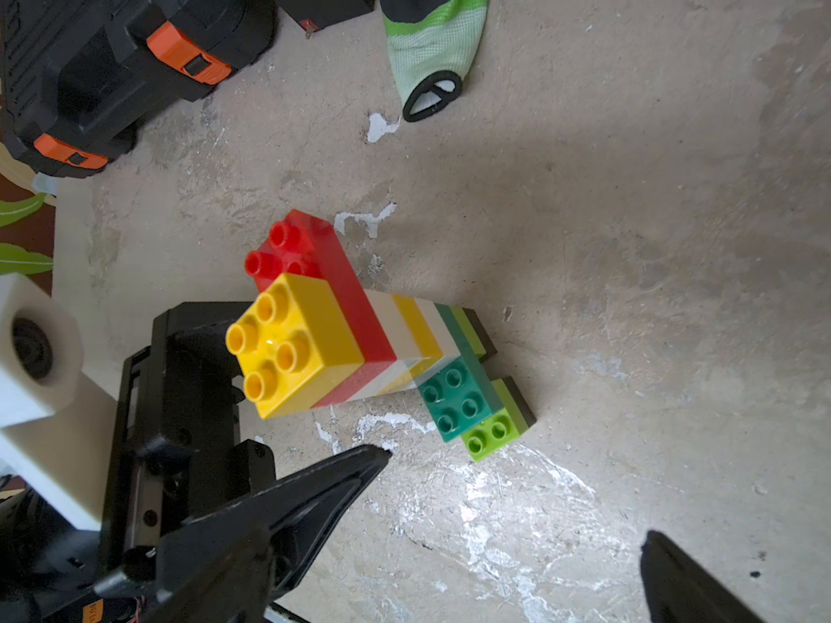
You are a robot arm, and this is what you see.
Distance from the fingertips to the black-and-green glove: 28.8 centimeters.
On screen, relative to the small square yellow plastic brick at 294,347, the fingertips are lower.
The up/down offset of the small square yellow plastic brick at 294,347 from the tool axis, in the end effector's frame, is 3.5 centimeters up.
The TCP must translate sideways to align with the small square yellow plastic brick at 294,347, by 4.6 centimeters to the left.
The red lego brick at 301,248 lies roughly 10.9 centimeters from the fingertips.
